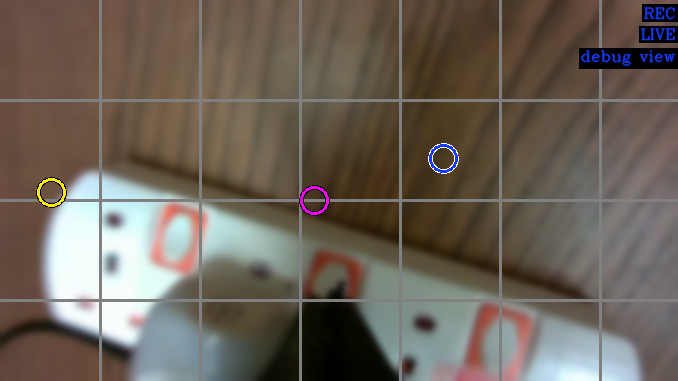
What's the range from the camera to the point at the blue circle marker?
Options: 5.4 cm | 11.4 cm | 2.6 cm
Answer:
11.4 cm
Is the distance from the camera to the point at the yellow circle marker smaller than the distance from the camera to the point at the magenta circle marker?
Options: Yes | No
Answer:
No
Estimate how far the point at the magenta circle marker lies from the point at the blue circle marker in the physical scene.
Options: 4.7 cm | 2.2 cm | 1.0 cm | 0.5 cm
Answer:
4.7 cm
